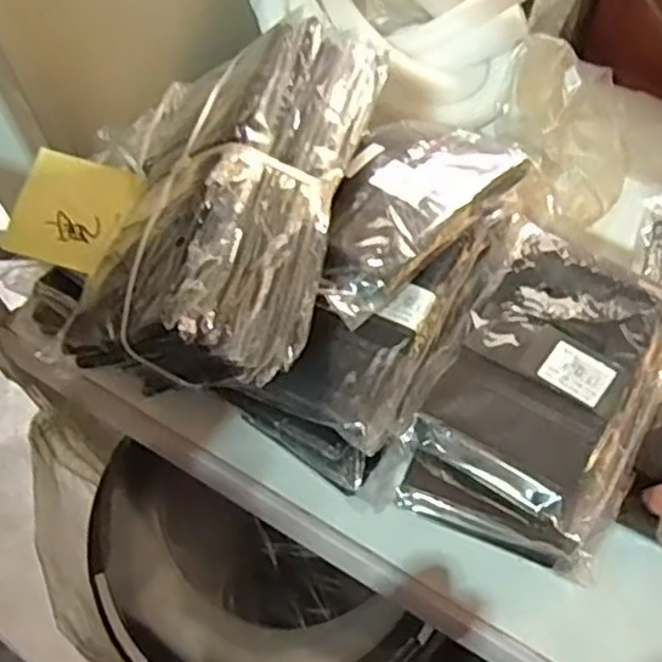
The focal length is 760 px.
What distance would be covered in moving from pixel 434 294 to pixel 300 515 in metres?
0.191

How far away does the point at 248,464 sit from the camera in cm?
56.5

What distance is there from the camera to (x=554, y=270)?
520 mm

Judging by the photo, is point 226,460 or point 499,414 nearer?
point 499,414

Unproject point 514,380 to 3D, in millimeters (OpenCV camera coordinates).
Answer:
(118, 32, 485)

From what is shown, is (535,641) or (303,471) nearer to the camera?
(535,641)

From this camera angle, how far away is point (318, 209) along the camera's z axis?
0.503 metres

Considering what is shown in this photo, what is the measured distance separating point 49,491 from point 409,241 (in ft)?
1.371

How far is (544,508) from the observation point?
45.3 cm

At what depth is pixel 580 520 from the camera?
1.483 feet

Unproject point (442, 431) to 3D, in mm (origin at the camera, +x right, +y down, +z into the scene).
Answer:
(71, 64, 479)

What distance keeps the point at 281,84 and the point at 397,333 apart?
183 millimetres

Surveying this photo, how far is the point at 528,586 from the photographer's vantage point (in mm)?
513

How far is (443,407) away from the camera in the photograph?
48.1 cm

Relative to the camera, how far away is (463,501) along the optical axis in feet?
1.559

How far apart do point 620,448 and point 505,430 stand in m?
0.075

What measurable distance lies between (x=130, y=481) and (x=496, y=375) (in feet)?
1.705

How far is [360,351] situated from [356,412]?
4.2cm

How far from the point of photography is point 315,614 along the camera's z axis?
96.3cm

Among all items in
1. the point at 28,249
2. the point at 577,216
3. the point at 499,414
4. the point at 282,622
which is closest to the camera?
the point at 499,414

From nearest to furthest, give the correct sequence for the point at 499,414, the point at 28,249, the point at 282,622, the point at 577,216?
the point at 499,414 < the point at 28,249 < the point at 577,216 < the point at 282,622

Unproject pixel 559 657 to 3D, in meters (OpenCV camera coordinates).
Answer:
(0.154, 0.220, 0.493)

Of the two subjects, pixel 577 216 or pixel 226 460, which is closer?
pixel 226 460
